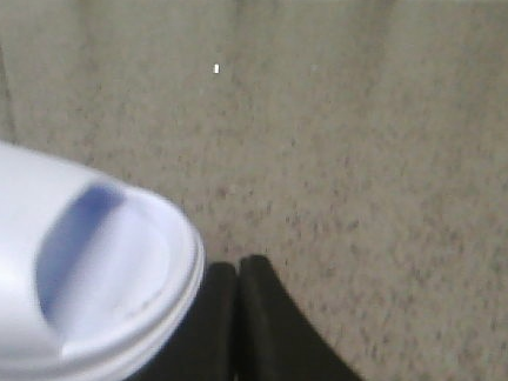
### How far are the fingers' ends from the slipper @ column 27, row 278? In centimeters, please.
About 7.9 cm straight-line.

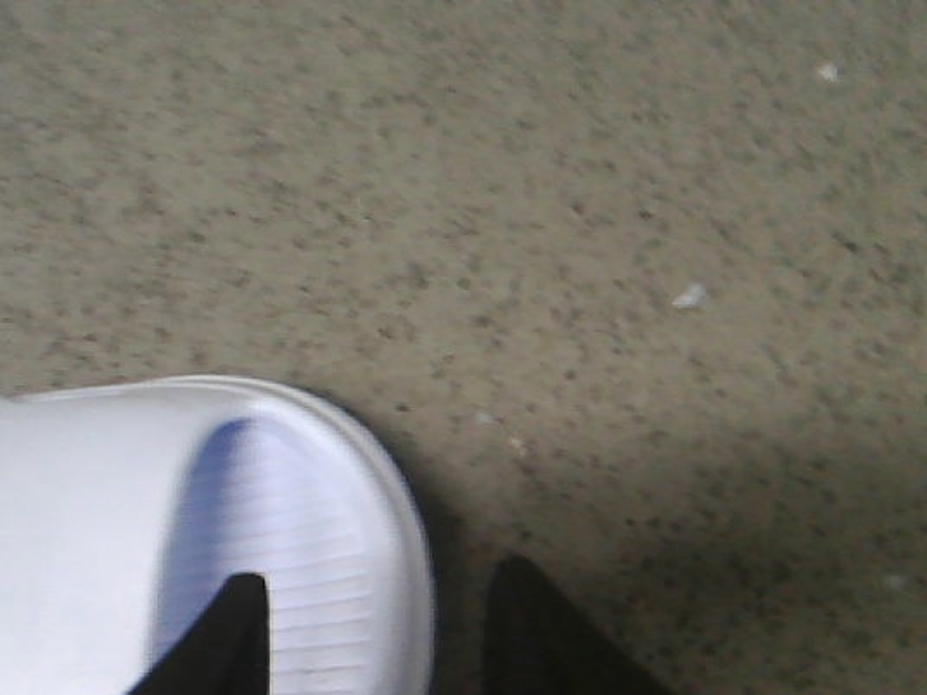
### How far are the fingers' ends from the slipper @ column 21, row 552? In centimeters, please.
About 8.2 cm straight-line.

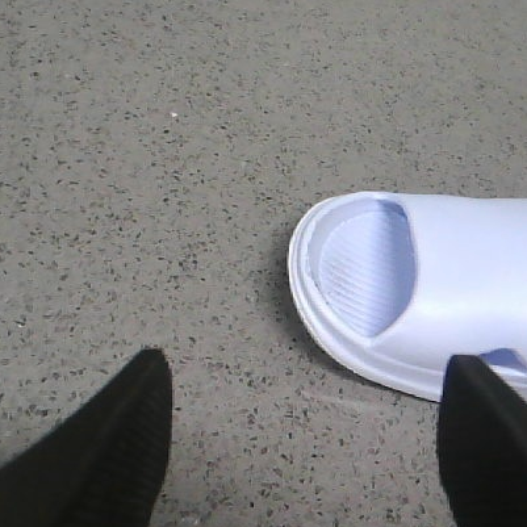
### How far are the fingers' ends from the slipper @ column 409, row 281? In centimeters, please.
About 16.0 cm straight-line.

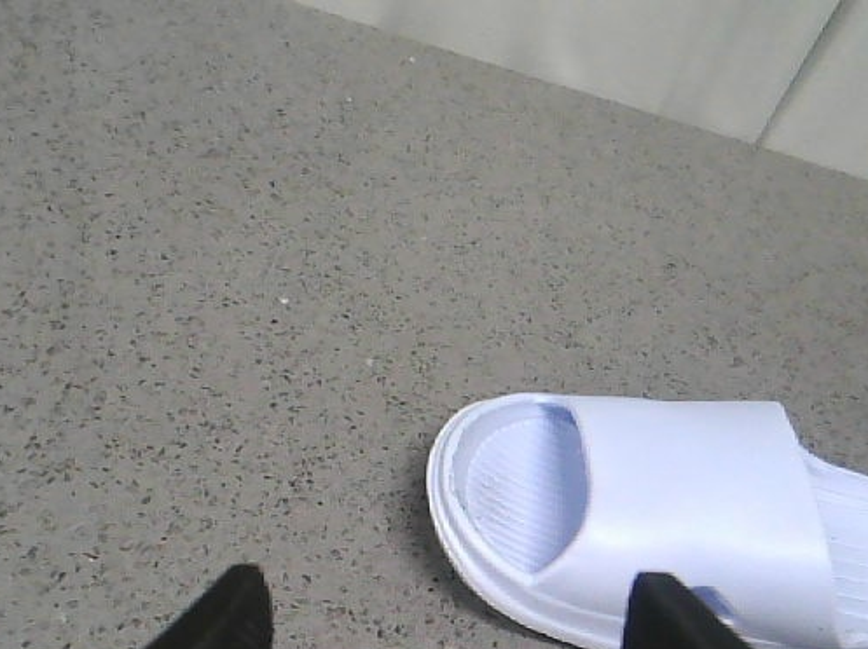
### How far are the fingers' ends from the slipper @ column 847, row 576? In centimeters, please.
About 24.7 cm straight-line.

